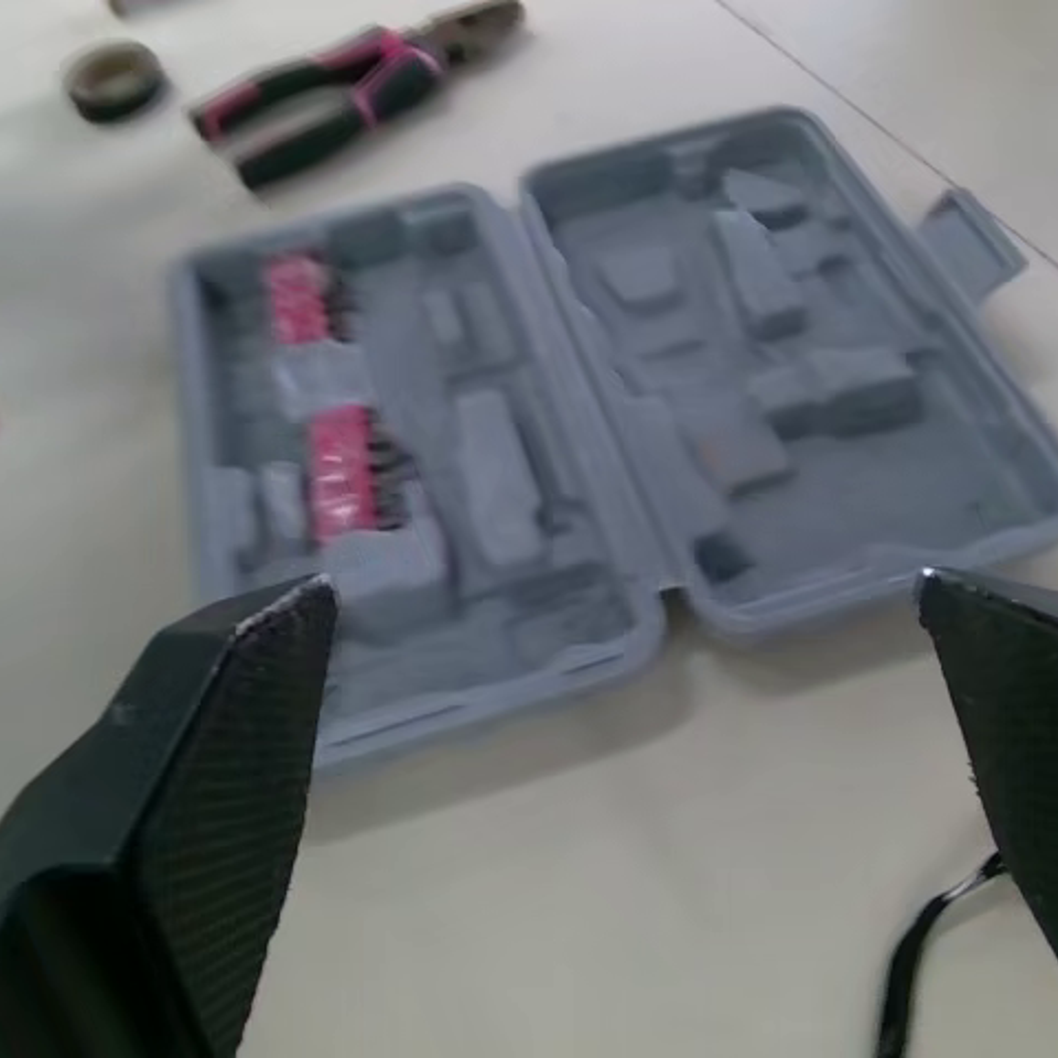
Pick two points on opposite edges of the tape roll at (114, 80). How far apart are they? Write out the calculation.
True size ≈ 4.3 cm
Edges: (71, 102), (158, 59)
Apparent size = √((158 - 71)² + (102 - 59)²) = 97 px
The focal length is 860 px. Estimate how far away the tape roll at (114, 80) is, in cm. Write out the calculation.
Distance = focal length × true size / apparent size = 860 × 4.3 / 97 = 38.1 cm
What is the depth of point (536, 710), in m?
0.23
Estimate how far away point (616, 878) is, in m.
0.21
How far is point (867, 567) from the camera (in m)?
0.24
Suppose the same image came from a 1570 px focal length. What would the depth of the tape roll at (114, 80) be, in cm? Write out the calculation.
Distance = focal length × true size / apparent size = 1570 × 4.3 / 97 = 69.6 cm
